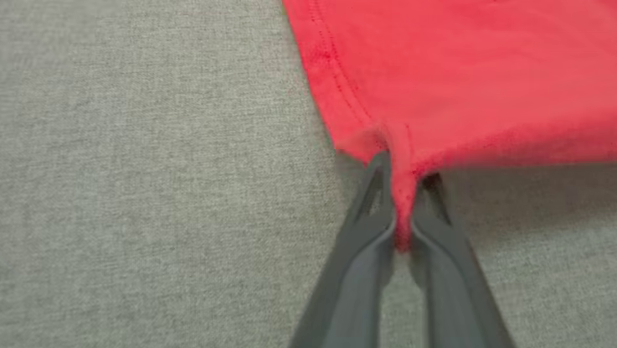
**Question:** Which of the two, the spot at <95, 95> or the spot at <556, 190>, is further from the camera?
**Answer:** The spot at <95, 95>.

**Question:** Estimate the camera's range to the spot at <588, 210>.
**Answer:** Approximately 15.5 cm.

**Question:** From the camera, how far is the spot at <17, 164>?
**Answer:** Approximately 17.1 cm.

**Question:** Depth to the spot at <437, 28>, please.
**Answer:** Approximately 20.6 cm.

